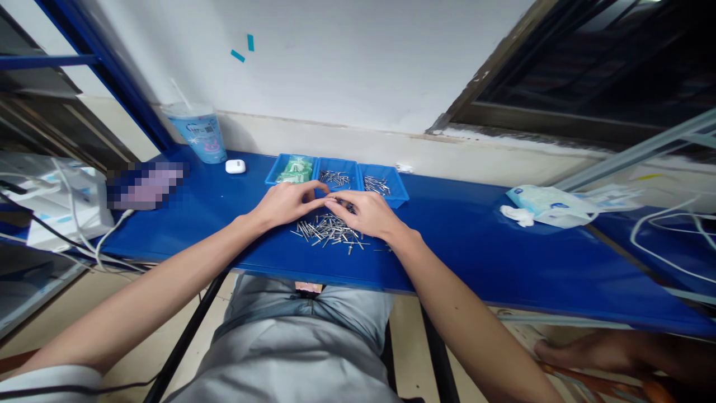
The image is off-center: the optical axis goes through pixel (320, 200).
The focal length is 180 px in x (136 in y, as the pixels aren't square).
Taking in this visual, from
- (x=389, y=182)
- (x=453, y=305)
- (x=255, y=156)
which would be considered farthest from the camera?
(x=255, y=156)

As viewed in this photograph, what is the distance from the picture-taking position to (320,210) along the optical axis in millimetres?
359

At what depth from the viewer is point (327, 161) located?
446 mm

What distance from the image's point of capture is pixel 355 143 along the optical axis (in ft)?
1.500

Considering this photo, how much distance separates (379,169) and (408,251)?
27.9cm

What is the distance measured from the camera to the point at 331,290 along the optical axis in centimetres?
48.4

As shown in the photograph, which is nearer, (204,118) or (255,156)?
(204,118)

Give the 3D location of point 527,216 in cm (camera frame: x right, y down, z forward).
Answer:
(46.6, 4.8, 39.6)

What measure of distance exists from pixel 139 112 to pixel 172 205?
0.306 m

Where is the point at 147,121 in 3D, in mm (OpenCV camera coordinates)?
(-423, -255, 432)

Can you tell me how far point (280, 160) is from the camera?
408mm

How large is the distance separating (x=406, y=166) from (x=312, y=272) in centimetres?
44.0

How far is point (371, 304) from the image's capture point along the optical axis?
43.3 cm

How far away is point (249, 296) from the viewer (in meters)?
0.407

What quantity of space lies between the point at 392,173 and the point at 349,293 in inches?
16.61

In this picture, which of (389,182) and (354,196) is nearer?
(354,196)

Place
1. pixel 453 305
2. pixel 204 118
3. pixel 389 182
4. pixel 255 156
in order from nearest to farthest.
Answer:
1. pixel 453 305
2. pixel 204 118
3. pixel 389 182
4. pixel 255 156

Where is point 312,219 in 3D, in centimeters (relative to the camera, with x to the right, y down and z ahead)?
(-1.4, 4.8, 34.3)

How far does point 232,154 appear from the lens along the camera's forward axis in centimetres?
51.1

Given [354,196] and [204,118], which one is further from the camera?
[204,118]

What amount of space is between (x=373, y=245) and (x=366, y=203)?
0.378 feet

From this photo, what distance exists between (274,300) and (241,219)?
30.1cm

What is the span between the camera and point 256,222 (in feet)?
0.876
